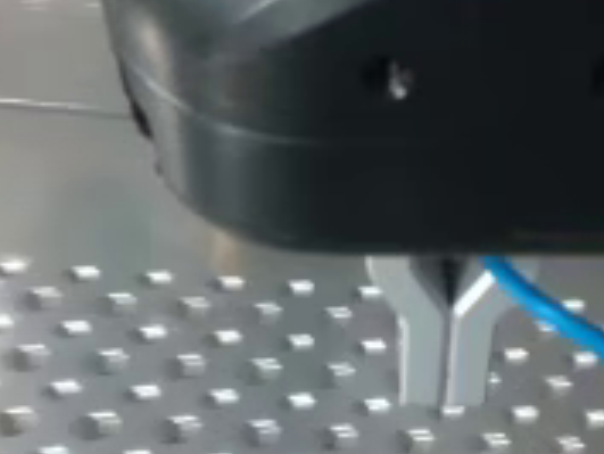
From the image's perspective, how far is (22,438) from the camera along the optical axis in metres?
0.26

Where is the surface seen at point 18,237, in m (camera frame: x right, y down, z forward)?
(-0.080, 0.003, 0.302)

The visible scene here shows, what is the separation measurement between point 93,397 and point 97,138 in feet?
0.32

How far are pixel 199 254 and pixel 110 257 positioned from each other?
25 mm

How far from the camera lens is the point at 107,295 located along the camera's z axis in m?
0.29

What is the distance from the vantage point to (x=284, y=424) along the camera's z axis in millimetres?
263

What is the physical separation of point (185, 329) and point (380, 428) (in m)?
0.06

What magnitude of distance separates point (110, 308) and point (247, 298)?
0.122 ft

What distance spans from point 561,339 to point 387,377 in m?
0.05

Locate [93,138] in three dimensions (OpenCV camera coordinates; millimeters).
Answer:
(-64, -27, 332)

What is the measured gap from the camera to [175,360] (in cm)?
27.5

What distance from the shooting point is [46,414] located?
0.26 meters

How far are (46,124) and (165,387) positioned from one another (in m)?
0.11

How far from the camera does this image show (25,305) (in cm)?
28.4

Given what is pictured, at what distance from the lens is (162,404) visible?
0.27m

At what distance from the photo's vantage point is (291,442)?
260mm

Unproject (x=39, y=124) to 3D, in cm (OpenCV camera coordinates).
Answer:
(-8.2, -3.1, 33.5)

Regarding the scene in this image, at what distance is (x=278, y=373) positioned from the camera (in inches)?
10.78
